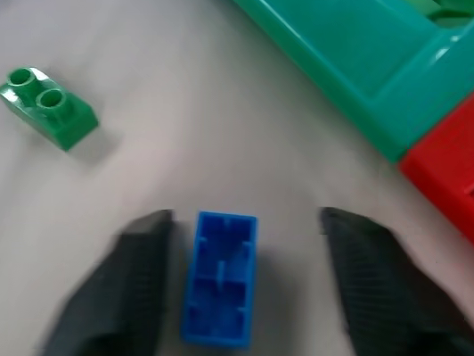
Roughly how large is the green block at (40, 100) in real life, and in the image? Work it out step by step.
Actual size: about 3.1 cm
Edge pixels: (8, 76), (85, 135)
Size in pixels = sqrt((85 - 8)^2 + (135 - 76)^2) = 97 px
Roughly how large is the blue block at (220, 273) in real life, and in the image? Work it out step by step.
Actual size: about 3.2 cm
Edge pixels: (214, 346), (225, 214)
Size in pixels = sqrt((225 - 214)^2 + (346 - 214)^2) = 132 px
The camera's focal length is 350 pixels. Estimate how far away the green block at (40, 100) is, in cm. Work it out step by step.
Depth = focal length * actual size / size in pixels = 350 * 3.1 / 97 = 11.2 cm
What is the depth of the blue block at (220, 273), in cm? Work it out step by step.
Depth = focal length * actual size / size in pixels = 350 * 3.2 / 132 = 8.5 cm
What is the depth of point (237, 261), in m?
0.092
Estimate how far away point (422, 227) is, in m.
0.096
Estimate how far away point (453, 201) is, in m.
0.080
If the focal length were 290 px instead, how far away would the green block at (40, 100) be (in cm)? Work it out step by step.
Depth = focal length * actual size / size in pixels = 290 * 3.1 / 97 = 9.3 cm
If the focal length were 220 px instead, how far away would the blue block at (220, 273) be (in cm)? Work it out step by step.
Depth = focal length * actual size / size in pixels = 220 * 3.2 / 132 = 5.3 cm
